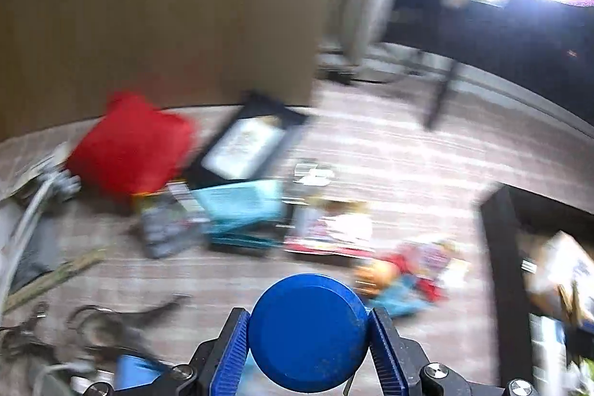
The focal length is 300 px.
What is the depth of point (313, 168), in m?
0.26
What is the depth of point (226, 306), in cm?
21.2
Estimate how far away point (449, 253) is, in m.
0.25
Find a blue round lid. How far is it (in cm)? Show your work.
Location: (308, 328)
Opposite edges: (248, 333), (367, 333)
Size in pixels = 367 − 248 = 119 px
Actual size ≈ 4.5 cm
Distance from the camera = focal length × actual size ÷ size in pixels = 300 × 4.5 ÷ 119 = 11.3 cm
